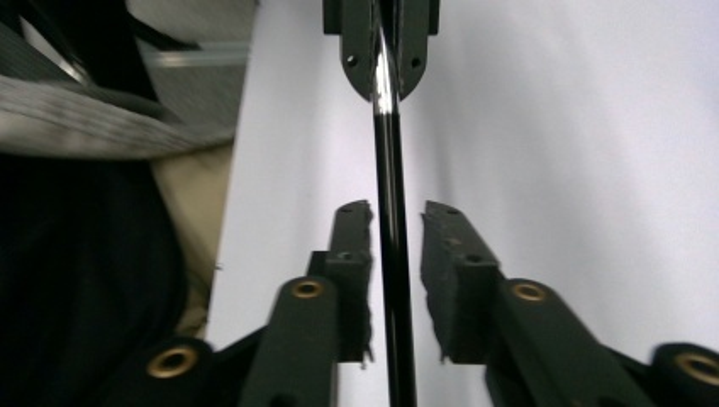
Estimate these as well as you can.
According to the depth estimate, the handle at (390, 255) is 9.1 cm from the camera.
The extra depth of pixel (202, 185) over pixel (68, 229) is 6.7 cm.
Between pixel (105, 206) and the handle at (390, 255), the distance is 27.9 cm.
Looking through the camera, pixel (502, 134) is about 21.4 cm away.
